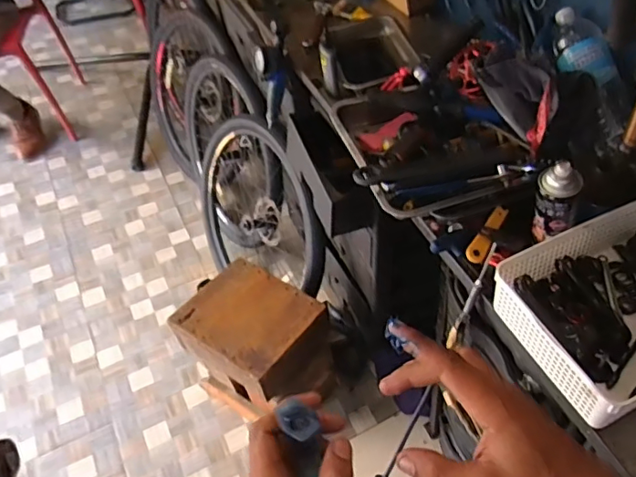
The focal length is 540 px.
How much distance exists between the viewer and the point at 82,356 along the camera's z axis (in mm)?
1878

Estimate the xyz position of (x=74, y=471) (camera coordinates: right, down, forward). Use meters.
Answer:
(-0.652, 0.653, 1.635)

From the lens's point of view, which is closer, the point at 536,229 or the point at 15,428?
the point at 536,229

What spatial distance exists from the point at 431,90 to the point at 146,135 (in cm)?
187.5

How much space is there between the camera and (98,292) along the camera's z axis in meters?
2.043

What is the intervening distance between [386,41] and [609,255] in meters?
0.741

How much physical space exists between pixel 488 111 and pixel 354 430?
1024 mm

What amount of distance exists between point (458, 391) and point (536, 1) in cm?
94.1

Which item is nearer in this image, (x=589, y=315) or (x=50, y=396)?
(x=589, y=315)

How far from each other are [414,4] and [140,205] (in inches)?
53.71

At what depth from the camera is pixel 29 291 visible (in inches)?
82.21

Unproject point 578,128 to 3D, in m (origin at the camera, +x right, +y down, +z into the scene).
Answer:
(0.442, -0.188, 0.853)

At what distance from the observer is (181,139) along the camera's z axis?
237.6cm

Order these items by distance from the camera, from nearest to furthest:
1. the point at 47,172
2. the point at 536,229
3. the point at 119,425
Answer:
the point at 536,229 < the point at 119,425 < the point at 47,172

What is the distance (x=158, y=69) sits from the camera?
2347 millimetres

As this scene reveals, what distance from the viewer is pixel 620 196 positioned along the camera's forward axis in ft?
2.612

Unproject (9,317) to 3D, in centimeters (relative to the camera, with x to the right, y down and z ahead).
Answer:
(-99.0, 27.1, 202.5)

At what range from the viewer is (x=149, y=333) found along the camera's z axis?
1888 millimetres

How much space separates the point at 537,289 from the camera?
2.381ft

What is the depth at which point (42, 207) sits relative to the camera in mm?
2363

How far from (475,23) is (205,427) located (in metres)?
1.325

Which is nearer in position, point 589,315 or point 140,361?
point 589,315

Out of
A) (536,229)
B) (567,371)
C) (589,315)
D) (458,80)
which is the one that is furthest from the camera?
(458,80)
